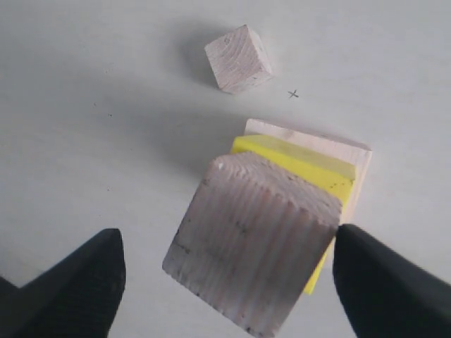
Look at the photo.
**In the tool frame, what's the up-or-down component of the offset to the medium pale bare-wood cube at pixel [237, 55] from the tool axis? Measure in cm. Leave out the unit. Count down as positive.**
-5.1

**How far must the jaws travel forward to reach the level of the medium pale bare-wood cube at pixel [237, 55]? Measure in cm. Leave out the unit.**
18.3

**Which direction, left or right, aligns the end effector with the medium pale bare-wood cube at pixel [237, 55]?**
right

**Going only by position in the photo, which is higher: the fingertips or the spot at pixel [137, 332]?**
the fingertips

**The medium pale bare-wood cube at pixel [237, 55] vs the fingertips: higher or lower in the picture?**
higher

